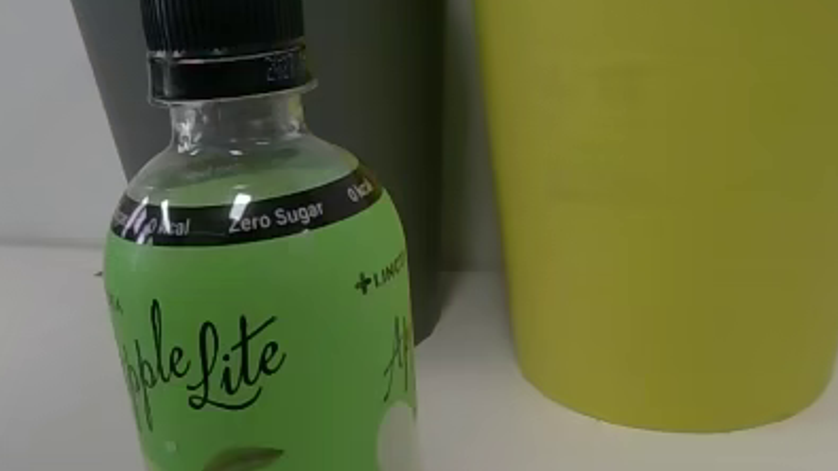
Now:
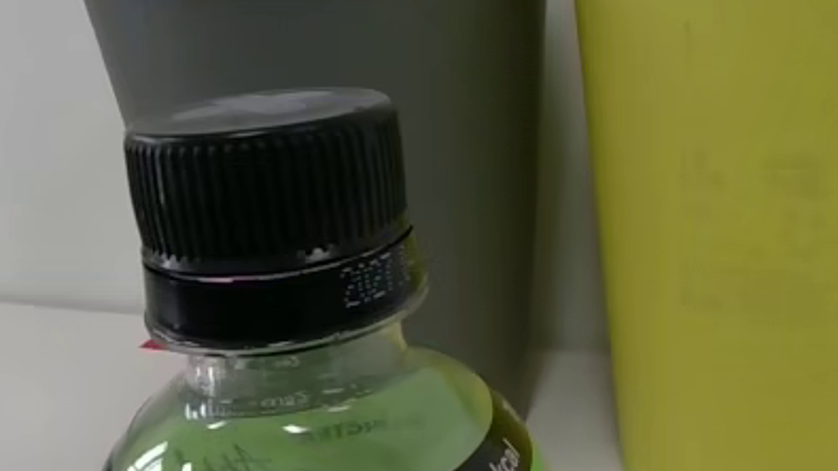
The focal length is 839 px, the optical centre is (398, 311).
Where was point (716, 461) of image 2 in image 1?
[582, 330]
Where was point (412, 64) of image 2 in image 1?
[335, 3]
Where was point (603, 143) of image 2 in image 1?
[491, 71]
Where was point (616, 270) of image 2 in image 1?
[504, 179]
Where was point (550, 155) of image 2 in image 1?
[457, 97]
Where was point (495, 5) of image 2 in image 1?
out of view
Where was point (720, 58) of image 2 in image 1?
out of view
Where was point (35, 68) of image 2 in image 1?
out of view
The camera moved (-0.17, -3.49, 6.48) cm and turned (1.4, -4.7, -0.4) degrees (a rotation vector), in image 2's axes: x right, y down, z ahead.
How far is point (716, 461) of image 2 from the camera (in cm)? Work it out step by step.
Same point in image 1: (582, 330)
Lens distortion: small
With the camera's turn undone = (582, 330) rotated by (-1.4, 4.7, 0.4) degrees = (656, 353)
Disparity in y = 353 - 461 = -108 px
Pixels from centre = 353 - 311 = 42 px
Depth = (focal length * move down - pixels from centre * move ahead) / disparity = (839 * (-3.49) - 42 * 6.48) / (-108) = (-2928.11 - 272.16) / (-108) = -3200.27 / (-108) = 29.6 cm
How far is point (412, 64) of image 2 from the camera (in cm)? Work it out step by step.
Same point in image 1: (335, 3)
Lens distortion: small
With the camera's turn undone = (335, 3) rotated by (-1.4, 4.7, 0.4) degrees = (406, 27)
Disparity in y = 27 - 64 = -37 px
Pixels from centre = 27 - 311 = -284 px
Depth = (focal length * move down - pixels from centre * move ahead) / disparity = (839 * (-3.49) - (-284) * 6.48) / (-37) = (-2928.11 - (-1840.32)) / (-37) = -1087.79 / (-37) = 29.4 cm
